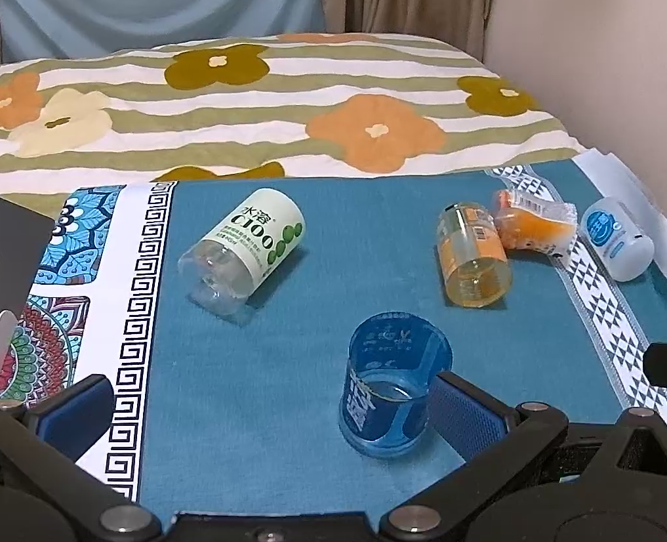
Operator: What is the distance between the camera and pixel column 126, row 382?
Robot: 35.2 centimetres.
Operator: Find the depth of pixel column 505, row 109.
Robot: 106.0 centimetres.
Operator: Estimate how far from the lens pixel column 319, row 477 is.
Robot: 31.6 centimetres.
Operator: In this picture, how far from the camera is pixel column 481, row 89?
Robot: 114.5 centimetres.
